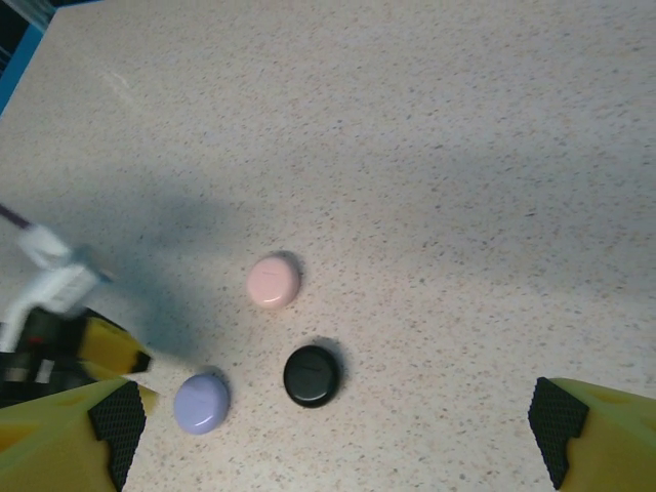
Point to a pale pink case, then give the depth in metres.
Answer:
(274, 281), 0.355 metres

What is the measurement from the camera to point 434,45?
0.412 metres

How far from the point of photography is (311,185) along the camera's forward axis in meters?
0.402

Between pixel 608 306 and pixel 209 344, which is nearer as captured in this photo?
pixel 608 306

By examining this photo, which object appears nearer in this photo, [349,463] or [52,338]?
[52,338]

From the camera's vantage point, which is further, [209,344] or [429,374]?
[209,344]

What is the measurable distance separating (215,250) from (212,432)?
171 millimetres

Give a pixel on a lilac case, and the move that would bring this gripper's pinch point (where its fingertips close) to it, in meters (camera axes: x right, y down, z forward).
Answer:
[202,403], offset (-0.109, 0.095, 0.244)

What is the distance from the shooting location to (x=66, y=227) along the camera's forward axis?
0.502m

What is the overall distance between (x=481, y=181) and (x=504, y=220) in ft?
0.135

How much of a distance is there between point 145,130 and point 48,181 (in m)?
0.163

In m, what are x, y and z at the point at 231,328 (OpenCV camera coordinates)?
(-0.092, 0.073, 0.375)

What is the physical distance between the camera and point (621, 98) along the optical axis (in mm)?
330

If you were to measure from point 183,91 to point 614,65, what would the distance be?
0.471 meters

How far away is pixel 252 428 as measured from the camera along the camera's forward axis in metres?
0.335

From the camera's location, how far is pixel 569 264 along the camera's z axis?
0.300 meters

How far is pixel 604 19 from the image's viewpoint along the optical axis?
1.180ft

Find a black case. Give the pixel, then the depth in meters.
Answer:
(313, 375), 0.316 meters

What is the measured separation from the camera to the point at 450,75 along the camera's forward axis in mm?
393

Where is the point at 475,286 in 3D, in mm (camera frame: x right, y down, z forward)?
(115, 29, 317)
